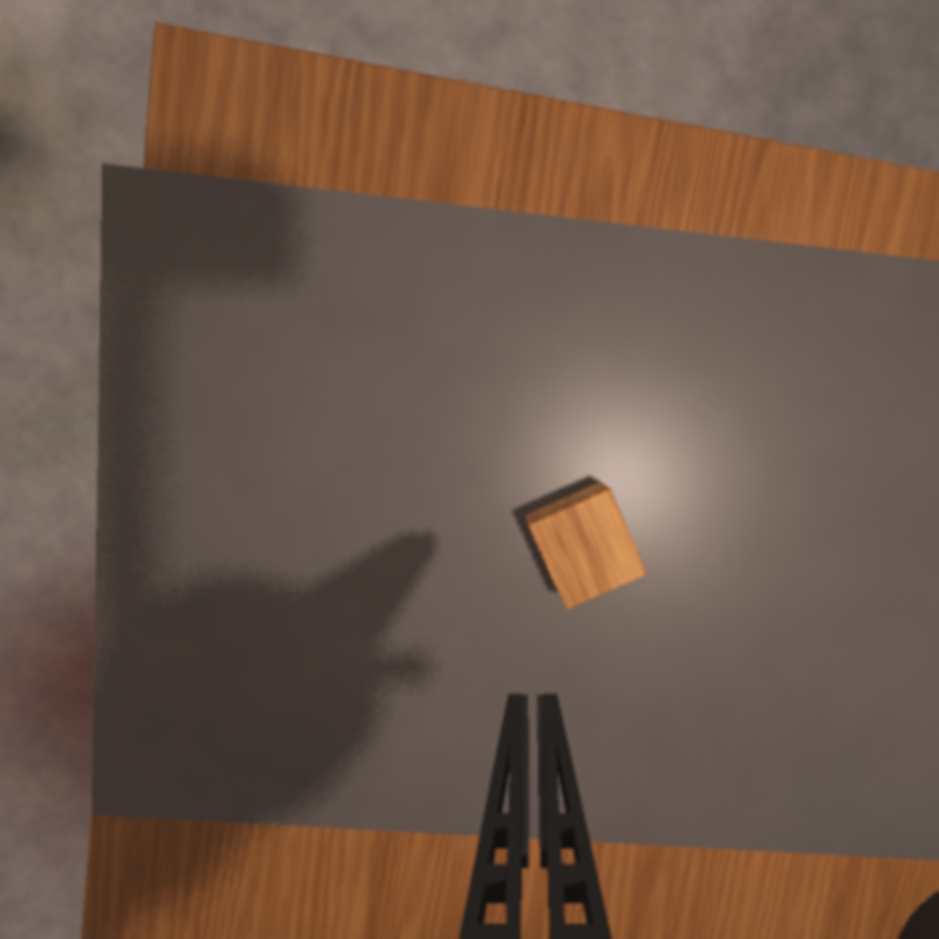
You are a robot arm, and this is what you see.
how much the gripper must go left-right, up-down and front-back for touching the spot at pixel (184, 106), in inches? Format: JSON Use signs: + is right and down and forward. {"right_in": -5.3, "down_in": -4.8, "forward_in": 6.9}
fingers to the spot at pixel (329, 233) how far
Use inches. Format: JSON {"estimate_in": 7.6}
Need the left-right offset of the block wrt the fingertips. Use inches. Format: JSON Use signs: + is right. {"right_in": 0.9}
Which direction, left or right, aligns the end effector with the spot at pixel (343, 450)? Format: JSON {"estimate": "left"}
